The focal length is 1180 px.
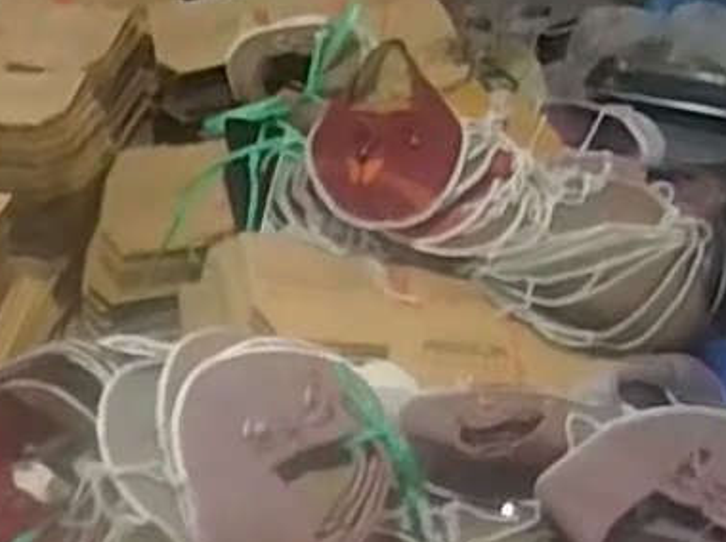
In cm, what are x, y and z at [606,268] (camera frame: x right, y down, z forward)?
(22.9, -0.3, 111.4)

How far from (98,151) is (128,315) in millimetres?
209

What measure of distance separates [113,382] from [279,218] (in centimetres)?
44.6

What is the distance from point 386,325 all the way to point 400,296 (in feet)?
0.17

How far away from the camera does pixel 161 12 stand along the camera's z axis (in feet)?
5.76

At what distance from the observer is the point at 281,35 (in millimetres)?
1548

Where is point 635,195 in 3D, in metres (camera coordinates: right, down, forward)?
(0.286, -0.079, 1.247)

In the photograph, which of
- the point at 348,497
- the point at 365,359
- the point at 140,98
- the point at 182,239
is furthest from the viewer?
the point at 140,98

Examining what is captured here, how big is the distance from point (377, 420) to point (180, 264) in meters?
0.60

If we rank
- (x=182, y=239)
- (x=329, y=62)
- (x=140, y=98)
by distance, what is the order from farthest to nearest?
(x=140, y=98), (x=329, y=62), (x=182, y=239)

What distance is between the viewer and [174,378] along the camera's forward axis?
860 mm

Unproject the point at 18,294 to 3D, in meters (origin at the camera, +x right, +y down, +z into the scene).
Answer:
(-0.363, 0.025, 1.251)

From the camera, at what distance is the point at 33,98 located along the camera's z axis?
5.050 ft

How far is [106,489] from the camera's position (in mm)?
809

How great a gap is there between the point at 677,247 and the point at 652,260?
66 millimetres

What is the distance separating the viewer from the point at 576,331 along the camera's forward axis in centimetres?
112.1

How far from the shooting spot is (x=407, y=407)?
925 millimetres

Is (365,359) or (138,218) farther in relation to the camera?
(138,218)

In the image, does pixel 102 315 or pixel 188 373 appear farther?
pixel 102 315

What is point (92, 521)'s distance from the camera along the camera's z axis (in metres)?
0.81

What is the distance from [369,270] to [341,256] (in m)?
0.04

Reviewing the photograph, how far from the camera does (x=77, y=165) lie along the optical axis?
1.40 metres
